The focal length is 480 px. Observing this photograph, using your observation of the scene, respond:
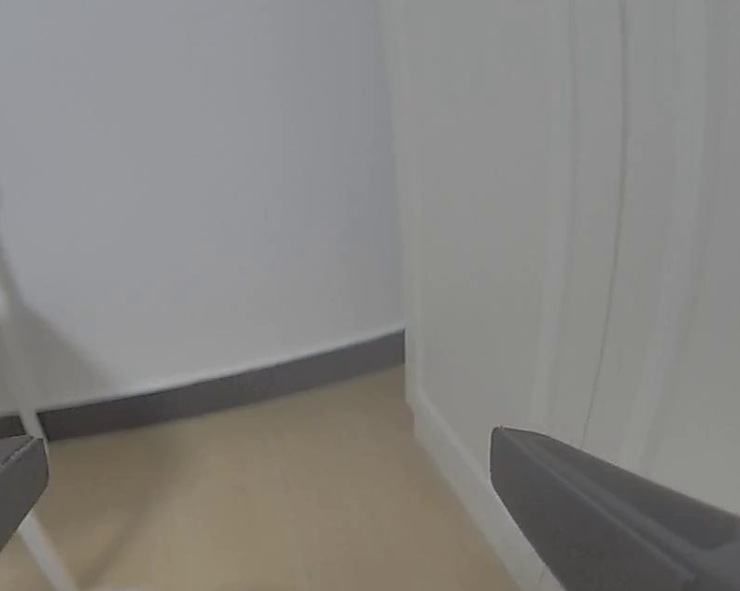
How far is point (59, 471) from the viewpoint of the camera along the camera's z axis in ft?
2.687

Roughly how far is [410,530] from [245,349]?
0.468 metres

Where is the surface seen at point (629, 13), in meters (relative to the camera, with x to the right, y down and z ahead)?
(0.183, -0.176, 0.278)

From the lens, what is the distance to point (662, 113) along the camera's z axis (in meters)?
0.286

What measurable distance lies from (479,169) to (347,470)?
1.963 feet

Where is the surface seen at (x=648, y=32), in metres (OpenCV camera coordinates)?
(0.190, -0.158, 0.271)

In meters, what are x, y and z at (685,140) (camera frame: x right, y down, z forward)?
(0.205, -0.088, 0.278)

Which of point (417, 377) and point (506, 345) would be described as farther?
point (417, 377)

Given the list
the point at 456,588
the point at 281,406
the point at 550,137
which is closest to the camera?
the point at 550,137

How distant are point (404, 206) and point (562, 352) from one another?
33.8 centimetres

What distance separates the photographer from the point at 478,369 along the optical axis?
0.627m

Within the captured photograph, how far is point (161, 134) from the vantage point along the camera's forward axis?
0.734m

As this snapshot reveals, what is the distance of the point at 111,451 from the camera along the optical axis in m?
0.893

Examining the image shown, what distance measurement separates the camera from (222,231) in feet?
2.791

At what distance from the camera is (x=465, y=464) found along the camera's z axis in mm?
717

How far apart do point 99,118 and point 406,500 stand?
0.827 meters

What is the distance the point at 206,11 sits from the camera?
0.677m

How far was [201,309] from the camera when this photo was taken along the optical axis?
2.950ft

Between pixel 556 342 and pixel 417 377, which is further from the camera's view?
pixel 417 377

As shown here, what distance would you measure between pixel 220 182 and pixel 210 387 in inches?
17.21

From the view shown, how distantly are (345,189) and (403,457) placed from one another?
511 millimetres

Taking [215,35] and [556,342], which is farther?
[215,35]

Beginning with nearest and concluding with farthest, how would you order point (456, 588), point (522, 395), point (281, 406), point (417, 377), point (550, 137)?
point (550, 137), point (522, 395), point (456, 588), point (417, 377), point (281, 406)
